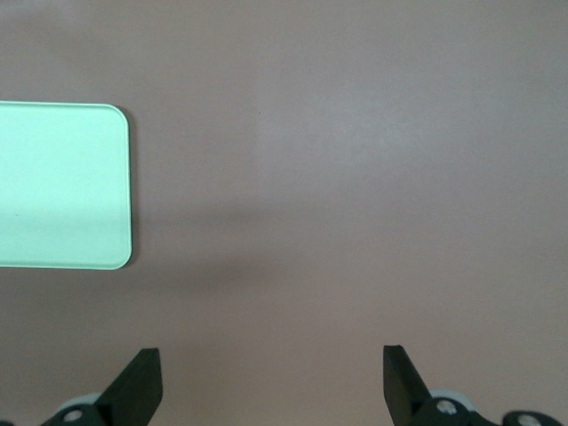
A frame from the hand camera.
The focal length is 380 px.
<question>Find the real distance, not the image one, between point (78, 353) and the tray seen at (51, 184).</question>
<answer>Best guess: 0.294 m.</answer>
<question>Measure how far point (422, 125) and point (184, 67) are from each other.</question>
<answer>They're about 0.385 m apart.</answer>
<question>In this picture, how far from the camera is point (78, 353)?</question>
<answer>It's 0.664 m away.</answer>
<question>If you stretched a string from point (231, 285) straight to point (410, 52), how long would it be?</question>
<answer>Close to 0.470 m.</answer>
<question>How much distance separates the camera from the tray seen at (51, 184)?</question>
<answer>The depth is 0.623 m.</answer>
